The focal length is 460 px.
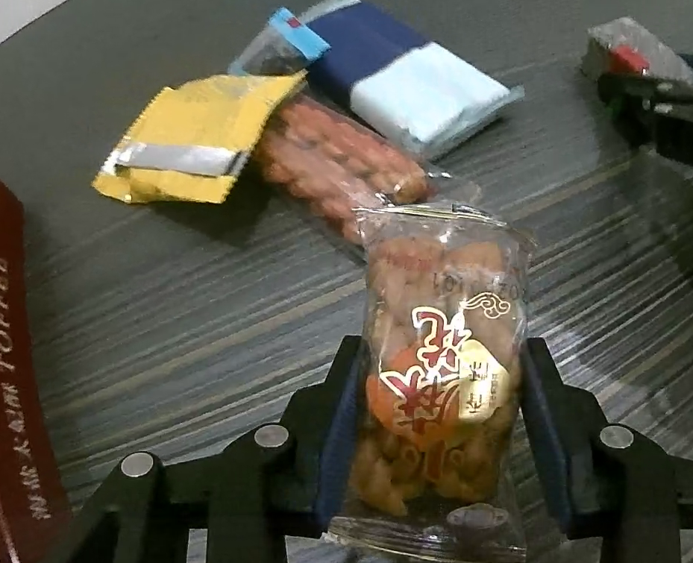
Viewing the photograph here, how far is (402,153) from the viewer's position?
18.8 centimetres

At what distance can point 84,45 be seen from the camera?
0.277 meters

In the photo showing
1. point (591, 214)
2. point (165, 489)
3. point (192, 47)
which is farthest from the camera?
point (192, 47)

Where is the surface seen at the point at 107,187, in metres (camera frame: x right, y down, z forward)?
(-0.125, -0.043, 0.210)

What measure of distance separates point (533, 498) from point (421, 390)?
0.074 metres

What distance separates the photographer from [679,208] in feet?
0.548

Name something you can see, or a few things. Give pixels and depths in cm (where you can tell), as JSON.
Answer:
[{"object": "yellow sachet", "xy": [192, 139], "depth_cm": 18.7}, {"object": "toffee box", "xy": [3, 381]}]

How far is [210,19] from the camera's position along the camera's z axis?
10.25 inches

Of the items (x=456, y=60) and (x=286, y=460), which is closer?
(x=286, y=460)

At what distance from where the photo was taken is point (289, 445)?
0.266 feet

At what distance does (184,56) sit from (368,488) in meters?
0.257

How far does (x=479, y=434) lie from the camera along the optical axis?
9.9 centimetres

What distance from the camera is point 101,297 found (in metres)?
0.188

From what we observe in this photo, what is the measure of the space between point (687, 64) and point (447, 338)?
0.672 ft

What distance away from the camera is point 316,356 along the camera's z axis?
166 mm

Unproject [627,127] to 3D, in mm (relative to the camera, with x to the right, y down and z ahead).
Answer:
(138, -75, 188)

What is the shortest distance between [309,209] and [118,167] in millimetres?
102

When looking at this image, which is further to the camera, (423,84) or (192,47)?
(192,47)
